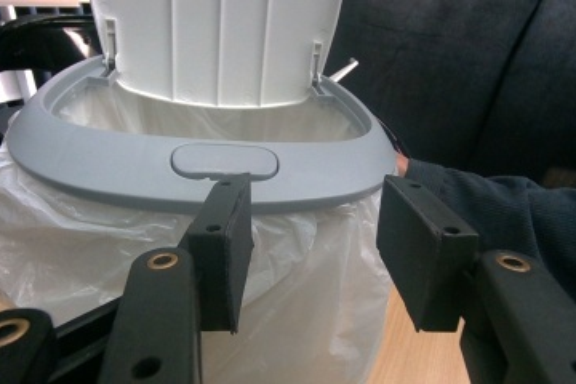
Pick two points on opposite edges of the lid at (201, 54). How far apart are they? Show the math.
Actual size ~ 15.6 cm
Opposite edges: (106, 54), (325, 54)
Size in pixels = 325 - 106 = 219 px
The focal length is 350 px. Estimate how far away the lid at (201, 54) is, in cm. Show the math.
Distance from the camera = focal length * actual size / size in pixels = 350 * 15.6 / 219 = 24.9 cm
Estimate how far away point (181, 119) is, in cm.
27.1
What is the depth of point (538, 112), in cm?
111.4
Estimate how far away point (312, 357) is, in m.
0.163
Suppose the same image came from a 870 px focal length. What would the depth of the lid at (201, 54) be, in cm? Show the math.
Distance from the camera = focal length * actual size / size in pixels = 870 * 15.6 / 219 = 62.0 cm
